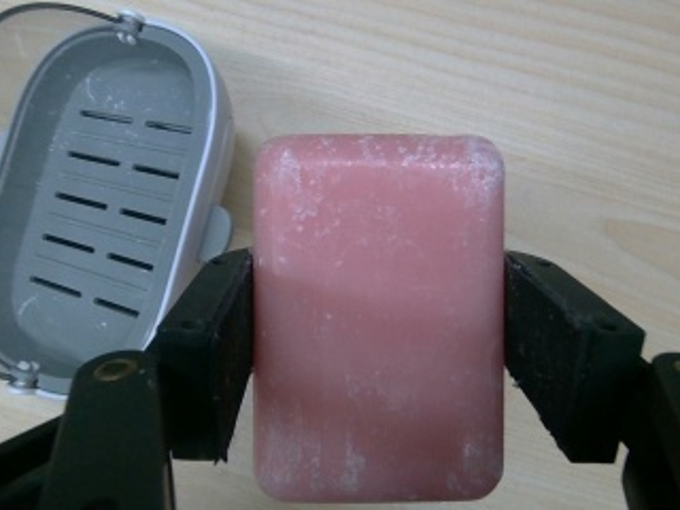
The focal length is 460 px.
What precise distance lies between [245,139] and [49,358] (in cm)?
11.4

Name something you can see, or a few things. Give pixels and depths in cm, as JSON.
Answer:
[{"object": "pink soap bar", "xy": [379, 309], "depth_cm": 8.0}, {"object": "soap box", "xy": [62, 219], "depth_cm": 17.0}]

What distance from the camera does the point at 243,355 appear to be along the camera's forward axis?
80 millimetres

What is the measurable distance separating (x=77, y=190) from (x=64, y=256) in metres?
0.025

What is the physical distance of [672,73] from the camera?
205 millimetres

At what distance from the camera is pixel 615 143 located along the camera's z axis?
0.203 m

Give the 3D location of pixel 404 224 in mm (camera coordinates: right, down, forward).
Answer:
(11, -5, 80)

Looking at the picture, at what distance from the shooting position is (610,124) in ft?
0.669

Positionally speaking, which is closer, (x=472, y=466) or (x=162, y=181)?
(x=472, y=466)

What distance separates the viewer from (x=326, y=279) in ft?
0.263

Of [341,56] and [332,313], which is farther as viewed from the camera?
[341,56]

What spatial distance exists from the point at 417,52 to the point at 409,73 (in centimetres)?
1.0

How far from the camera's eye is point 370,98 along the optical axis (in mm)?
203

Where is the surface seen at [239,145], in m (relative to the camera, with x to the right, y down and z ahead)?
(-0.044, -0.048, 0.202)

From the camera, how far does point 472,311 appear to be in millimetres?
81

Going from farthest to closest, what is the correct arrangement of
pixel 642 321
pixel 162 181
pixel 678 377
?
pixel 642 321 → pixel 162 181 → pixel 678 377

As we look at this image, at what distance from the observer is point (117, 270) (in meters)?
0.164

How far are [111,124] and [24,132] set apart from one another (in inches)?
1.25
